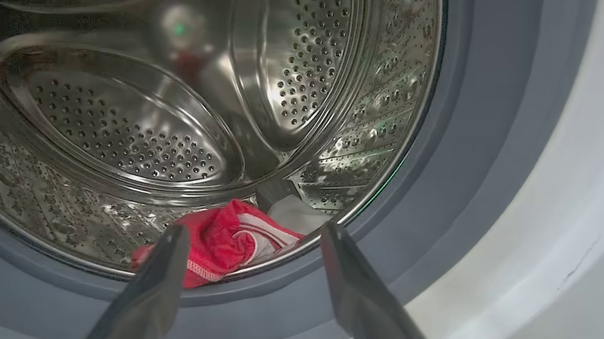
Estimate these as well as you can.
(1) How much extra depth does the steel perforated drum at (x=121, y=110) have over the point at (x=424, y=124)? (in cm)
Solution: 23.2cm, approximately.
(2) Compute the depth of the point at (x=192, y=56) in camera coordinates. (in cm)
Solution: Somewhere near 44.1cm.
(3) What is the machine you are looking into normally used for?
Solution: Washing clothes
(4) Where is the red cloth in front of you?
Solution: The red cloth is lying in the bottom of the drum.
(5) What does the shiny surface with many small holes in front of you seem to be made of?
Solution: Metal, likely stainless steel
